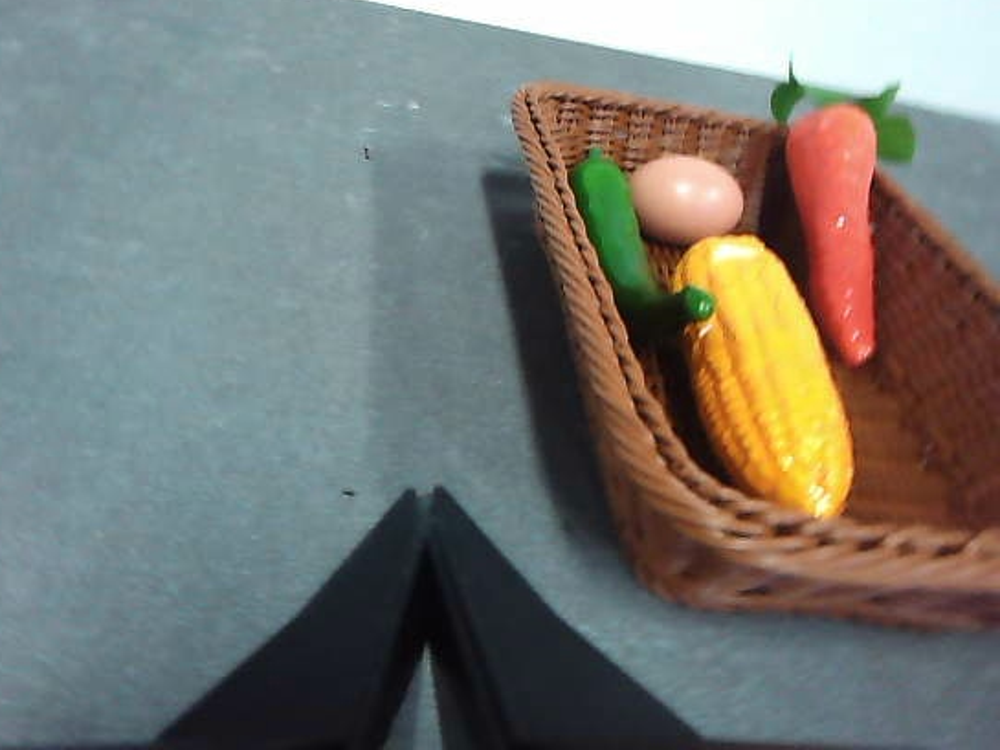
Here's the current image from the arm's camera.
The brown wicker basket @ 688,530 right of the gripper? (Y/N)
Y
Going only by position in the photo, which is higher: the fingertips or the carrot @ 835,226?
The carrot @ 835,226.
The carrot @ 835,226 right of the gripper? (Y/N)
Y
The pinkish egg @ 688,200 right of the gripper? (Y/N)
Y
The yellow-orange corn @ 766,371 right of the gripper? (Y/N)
Y
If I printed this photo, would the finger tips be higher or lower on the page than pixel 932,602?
Higher.
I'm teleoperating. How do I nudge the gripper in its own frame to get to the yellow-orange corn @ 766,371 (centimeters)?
11 cm right, 5 cm down, 15 cm forward.
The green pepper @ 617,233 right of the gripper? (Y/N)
Y
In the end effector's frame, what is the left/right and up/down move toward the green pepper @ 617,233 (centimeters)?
8 cm right, 3 cm down.
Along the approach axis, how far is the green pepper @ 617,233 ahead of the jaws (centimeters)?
Approx. 26 cm.
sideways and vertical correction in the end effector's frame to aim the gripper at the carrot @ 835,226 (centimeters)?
19 cm right, 3 cm down.
